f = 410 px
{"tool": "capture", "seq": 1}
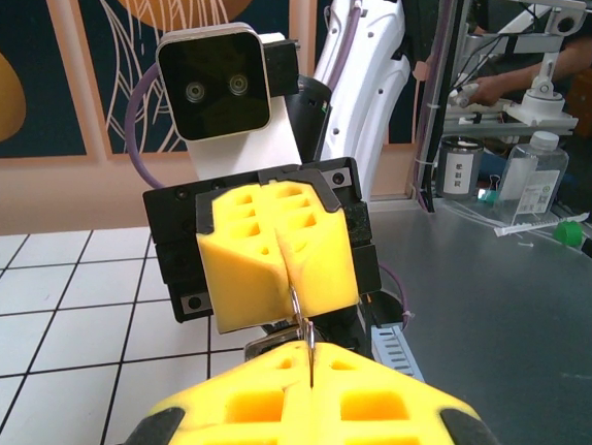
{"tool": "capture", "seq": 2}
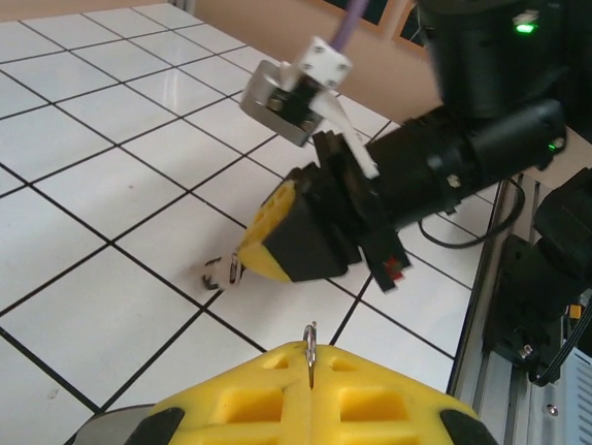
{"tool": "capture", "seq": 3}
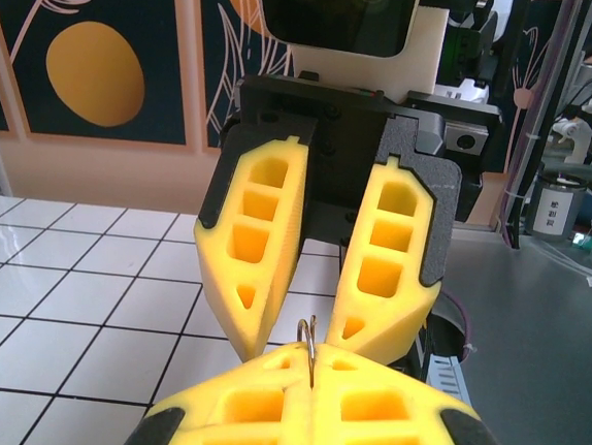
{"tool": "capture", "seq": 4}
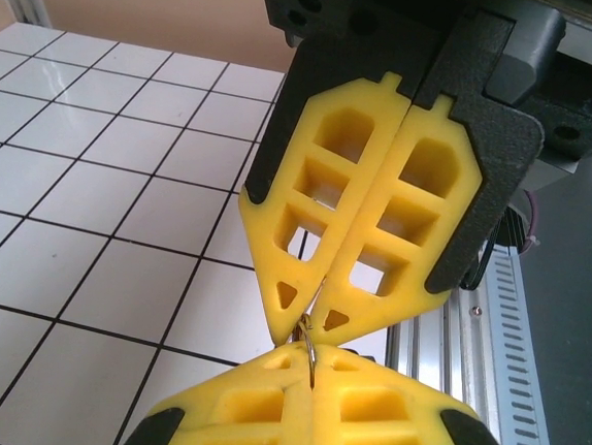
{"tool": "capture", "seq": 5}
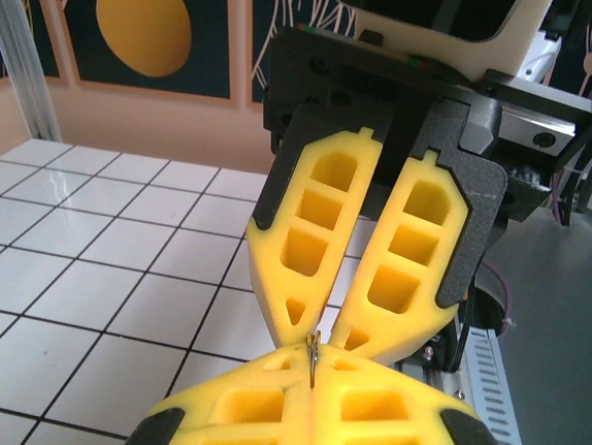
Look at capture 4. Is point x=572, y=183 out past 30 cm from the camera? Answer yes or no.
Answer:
yes
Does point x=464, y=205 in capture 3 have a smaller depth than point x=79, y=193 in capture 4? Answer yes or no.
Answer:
yes
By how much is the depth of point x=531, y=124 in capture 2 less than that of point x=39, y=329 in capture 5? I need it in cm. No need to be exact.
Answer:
24 cm
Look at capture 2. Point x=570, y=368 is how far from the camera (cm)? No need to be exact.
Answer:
39 cm
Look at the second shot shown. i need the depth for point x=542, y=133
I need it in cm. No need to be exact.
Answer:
21 cm
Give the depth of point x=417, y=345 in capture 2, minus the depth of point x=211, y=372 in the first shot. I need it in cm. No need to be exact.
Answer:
-11 cm
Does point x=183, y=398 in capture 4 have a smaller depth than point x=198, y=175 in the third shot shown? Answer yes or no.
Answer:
yes
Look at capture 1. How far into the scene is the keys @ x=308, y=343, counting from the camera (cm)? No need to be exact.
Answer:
9 cm
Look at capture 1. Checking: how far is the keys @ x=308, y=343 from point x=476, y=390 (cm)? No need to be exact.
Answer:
44 cm
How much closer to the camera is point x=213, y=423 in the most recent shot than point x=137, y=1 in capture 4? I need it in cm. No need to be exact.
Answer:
65 cm
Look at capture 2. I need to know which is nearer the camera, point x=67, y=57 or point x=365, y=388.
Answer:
point x=365, y=388
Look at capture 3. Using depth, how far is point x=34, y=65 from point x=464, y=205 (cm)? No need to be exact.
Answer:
83 cm
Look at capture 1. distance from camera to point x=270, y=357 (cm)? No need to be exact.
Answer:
8 cm
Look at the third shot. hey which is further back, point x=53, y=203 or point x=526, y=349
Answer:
point x=53, y=203
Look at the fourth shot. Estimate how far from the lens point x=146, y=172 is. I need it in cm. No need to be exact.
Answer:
50 cm
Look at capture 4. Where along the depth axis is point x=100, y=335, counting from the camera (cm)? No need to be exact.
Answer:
37 cm
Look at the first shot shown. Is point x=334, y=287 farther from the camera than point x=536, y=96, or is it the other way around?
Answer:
point x=536, y=96
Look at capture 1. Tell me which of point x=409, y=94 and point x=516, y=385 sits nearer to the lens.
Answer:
point x=516, y=385
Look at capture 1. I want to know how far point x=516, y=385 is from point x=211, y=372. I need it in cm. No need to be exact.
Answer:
35 cm
